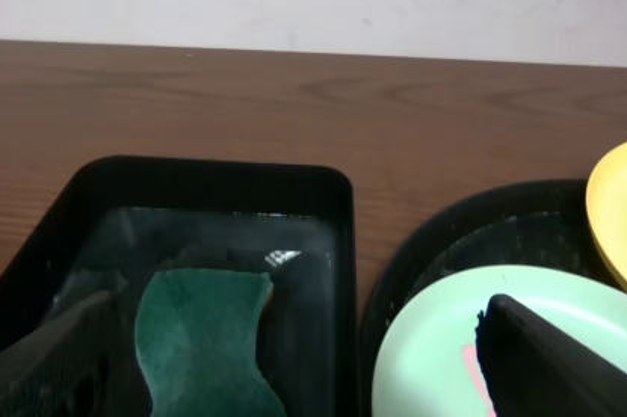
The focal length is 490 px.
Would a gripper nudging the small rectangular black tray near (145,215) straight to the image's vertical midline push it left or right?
Right.

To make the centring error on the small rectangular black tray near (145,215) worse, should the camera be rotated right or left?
Right.

